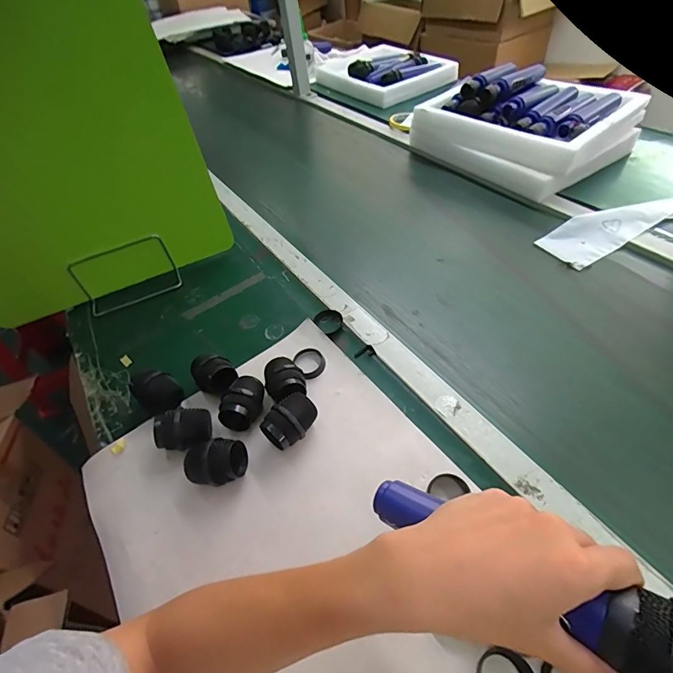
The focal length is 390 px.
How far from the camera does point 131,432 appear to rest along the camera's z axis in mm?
492

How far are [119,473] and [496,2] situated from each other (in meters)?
2.621

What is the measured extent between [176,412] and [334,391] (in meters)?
0.187

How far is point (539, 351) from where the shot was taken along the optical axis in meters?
0.564

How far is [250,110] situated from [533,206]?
2.982ft

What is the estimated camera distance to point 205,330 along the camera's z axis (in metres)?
0.593

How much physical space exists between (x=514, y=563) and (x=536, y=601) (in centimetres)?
2.0

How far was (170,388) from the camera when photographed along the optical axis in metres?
0.502

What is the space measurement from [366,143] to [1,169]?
0.836m

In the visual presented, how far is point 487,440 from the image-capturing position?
0.431 metres

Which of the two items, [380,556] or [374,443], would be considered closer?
[380,556]

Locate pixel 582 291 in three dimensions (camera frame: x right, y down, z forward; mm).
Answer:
(366, -67, 583)

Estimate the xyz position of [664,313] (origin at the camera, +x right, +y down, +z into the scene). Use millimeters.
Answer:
(455, -32, 545)

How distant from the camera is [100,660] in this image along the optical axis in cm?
25.3

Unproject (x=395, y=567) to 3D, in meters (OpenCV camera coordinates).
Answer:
(0.032, 0.126, 0.215)

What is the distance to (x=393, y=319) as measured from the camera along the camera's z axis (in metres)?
0.572

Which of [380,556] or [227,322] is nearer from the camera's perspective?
[380,556]

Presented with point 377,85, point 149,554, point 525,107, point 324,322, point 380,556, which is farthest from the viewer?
point 377,85

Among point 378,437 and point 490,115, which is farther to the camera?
point 490,115

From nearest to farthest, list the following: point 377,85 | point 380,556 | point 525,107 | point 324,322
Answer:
point 380,556 < point 324,322 < point 525,107 < point 377,85

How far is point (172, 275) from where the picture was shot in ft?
2.237

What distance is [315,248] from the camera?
2.408ft

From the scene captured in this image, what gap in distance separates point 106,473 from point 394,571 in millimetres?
402
